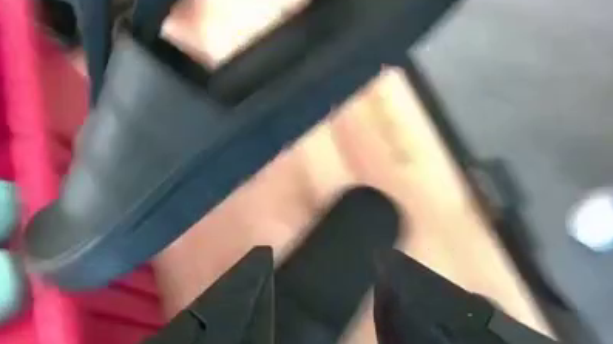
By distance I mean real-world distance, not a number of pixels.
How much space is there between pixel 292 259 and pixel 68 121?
235 millimetres

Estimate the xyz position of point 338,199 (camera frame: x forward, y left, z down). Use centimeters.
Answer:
(48.3, -3.0, 2.7)

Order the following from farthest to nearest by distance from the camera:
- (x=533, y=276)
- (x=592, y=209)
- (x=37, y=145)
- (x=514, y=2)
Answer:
(x=514, y=2) > (x=592, y=209) > (x=533, y=276) > (x=37, y=145)

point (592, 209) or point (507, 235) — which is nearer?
point (507, 235)

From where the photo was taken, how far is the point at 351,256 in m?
0.459

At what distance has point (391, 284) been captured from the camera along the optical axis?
0.298 feet

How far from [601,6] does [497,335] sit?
1914 mm

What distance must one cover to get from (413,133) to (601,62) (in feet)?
4.386

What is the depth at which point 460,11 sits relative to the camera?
173.8 centimetres

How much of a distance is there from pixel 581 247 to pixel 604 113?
42.7cm

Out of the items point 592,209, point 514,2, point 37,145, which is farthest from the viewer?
point 514,2

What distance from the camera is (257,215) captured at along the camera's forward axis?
519mm

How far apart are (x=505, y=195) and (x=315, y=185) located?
182mm

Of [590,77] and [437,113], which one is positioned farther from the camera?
[590,77]

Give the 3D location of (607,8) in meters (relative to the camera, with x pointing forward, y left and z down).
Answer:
(1.645, -0.962, -0.523)

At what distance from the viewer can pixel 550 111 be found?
1531mm

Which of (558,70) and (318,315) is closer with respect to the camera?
(318,315)

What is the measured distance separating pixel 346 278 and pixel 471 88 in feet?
4.287

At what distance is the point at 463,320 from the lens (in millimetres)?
72

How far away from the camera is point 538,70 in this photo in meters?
1.595

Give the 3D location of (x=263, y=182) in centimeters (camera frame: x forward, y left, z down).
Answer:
(53.2, 4.7, 1.2)

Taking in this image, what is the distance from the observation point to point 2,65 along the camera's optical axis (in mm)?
473

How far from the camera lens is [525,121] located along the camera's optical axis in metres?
1.531
